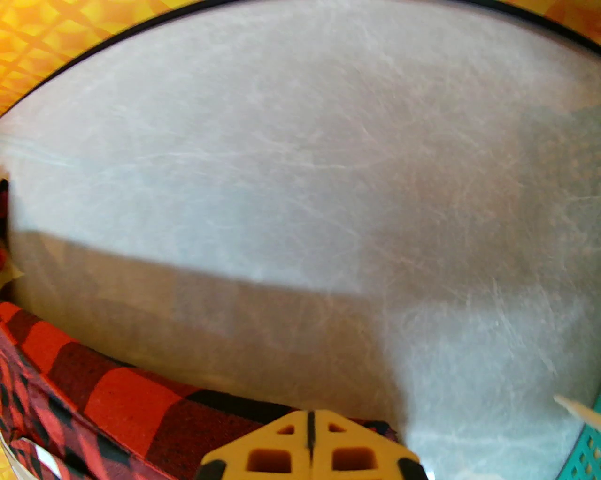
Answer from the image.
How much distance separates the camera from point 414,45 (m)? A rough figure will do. About 0.12 m
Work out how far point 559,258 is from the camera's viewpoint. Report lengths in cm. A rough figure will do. About 11 cm
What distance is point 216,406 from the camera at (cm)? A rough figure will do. About 14 cm
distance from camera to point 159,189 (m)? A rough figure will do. About 0.16 m
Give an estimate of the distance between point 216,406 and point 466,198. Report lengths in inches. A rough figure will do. About 6 in
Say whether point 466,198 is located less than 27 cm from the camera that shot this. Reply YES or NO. YES
